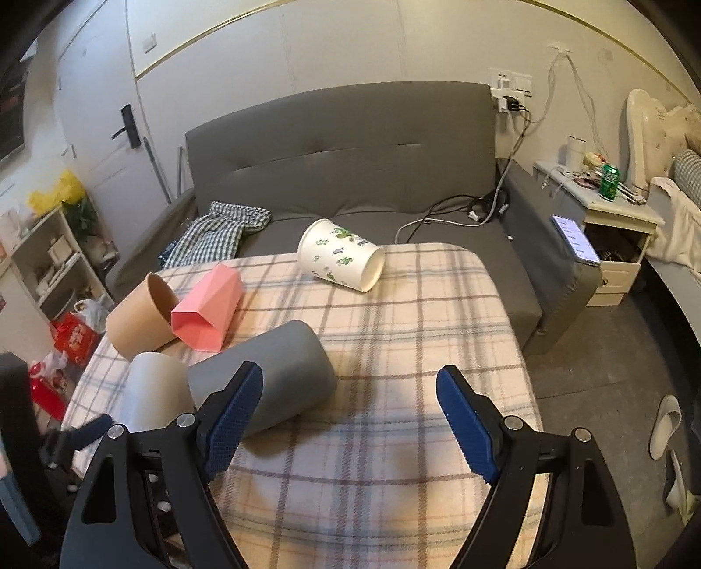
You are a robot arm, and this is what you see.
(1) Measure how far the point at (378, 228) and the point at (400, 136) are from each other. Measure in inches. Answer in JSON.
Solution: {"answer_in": 12.1}
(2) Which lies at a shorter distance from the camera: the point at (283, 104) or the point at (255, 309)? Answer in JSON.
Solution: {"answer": "point at (255, 309)"}
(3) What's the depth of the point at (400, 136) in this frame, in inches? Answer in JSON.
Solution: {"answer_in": 28.4}
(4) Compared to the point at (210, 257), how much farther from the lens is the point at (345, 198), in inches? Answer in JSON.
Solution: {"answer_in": 4.8}
